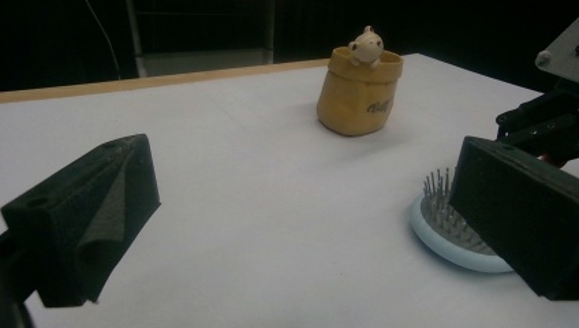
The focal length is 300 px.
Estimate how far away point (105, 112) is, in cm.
31.7
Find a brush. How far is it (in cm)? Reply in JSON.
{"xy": [444, 228], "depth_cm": 19.0}
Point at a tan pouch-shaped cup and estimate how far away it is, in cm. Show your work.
Pixel: (354, 96)
Edges: (346, 136), (365, 65)
Apparent size = √((365 − 346)² + (136 − 65)²) = 73 px
True size ≈ 7.3 cm
Depth = focal length × true size ÷ apparent size = 300 × 7.3 ÷ 73 = 30.0 cm
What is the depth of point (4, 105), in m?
0.308
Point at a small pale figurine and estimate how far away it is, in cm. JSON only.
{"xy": [366, 45], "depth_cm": 26.2}
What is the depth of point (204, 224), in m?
0.198
